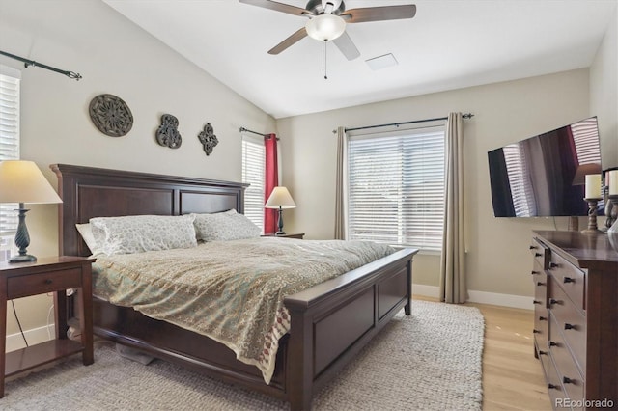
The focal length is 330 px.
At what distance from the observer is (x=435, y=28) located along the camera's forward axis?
10.0 ft

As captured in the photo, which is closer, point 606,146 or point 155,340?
point 155,340

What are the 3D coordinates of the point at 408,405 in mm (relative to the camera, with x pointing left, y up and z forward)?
(-572, -1146, 1868)

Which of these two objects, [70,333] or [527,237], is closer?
[70,333]

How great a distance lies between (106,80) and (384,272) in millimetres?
3194

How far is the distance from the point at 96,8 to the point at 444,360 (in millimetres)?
4355

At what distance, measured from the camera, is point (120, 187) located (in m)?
3.19

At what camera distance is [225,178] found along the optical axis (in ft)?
15.1

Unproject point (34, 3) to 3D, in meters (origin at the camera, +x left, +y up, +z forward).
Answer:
(2.27, 1.67, 2.69)

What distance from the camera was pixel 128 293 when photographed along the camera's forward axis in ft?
7.41

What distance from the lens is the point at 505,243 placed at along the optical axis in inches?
151

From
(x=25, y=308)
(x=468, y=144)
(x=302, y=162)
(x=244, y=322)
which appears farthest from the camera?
(x=302, y=162)

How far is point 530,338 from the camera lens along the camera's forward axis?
289cm

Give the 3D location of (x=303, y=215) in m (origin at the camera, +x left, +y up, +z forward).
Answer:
(0.09, -0.16, 5.27)

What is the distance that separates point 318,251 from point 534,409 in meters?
1.64

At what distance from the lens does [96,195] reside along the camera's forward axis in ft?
9.78

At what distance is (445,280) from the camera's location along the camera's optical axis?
13.1ft

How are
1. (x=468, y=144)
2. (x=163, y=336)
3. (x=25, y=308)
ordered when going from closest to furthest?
(x=163, y=336) → (x=25, y=308) → (x=468, y=144)

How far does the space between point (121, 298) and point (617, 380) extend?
2667 millimetres

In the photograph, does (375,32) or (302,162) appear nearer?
(375,32)

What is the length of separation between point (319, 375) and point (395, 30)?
3.04m

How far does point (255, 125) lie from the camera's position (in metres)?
5.13

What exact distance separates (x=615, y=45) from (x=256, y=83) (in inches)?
145
